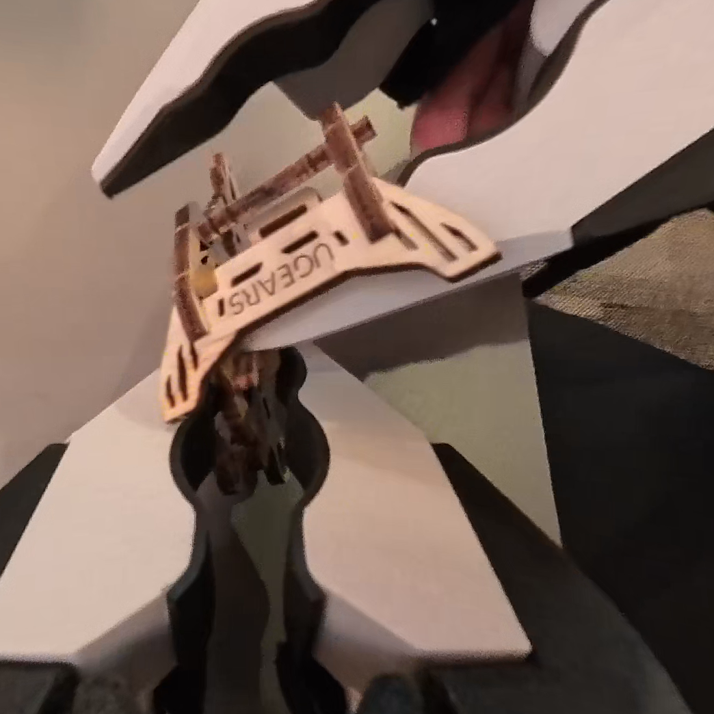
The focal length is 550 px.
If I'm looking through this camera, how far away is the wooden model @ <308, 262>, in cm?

8.9

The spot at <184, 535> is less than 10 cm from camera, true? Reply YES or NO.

YES

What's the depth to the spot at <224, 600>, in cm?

13.5

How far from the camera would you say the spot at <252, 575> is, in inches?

5.5

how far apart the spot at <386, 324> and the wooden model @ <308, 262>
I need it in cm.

9.6

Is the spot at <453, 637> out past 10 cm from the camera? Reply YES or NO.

NO

